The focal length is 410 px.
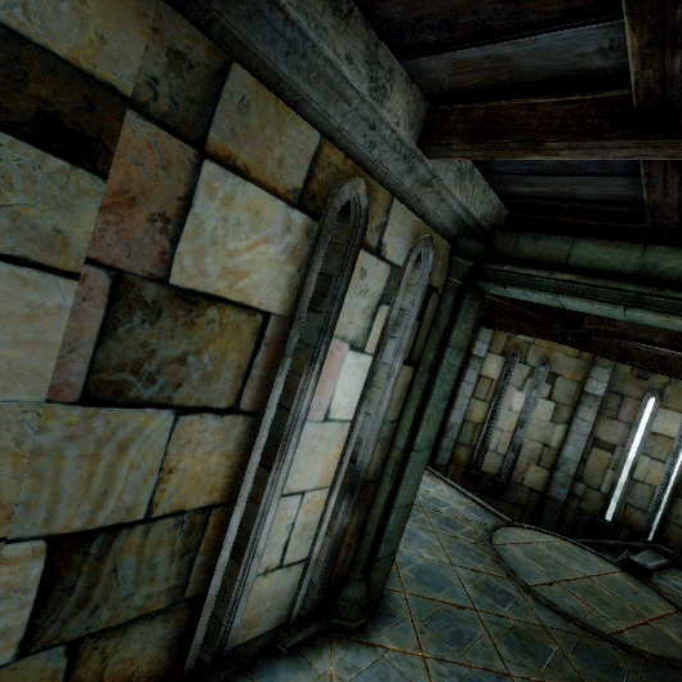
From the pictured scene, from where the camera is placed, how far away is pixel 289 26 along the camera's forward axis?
6.71ft

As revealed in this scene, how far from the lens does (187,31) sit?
186 centimetres

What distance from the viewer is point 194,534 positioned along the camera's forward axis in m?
2.54

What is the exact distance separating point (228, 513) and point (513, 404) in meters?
9.82

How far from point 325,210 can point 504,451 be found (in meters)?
10.2

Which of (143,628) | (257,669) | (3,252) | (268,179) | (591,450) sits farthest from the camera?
(591,450)

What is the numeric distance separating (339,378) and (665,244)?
2.65 metres

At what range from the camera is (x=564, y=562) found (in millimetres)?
6953

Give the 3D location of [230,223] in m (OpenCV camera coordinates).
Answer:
(-0.56, -0.60, 2.21)

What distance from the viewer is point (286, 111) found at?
228 centimetres

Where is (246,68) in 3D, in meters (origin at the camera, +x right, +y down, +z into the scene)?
(-0.44, -1.30, 2.08)

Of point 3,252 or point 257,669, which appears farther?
point 257,669

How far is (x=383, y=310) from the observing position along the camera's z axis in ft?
10.9

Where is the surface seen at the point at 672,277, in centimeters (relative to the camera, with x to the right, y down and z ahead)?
(244, -46, 289)

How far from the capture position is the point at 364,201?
279 cm

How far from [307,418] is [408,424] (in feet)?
4.29

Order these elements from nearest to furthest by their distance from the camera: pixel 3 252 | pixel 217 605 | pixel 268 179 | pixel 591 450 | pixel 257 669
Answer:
1. pixel 3 252
2. pixel 268 179
3. pixel 217 605
4. pixel 257 669
5. pixel 591 450

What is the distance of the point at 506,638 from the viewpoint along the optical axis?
4.42 m

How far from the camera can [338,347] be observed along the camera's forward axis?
305 centimetres

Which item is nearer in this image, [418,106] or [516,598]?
[418,106]

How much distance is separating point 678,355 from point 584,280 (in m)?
6.24

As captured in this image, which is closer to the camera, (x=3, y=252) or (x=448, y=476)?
(x=3, y=252)

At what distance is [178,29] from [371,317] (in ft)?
6.61
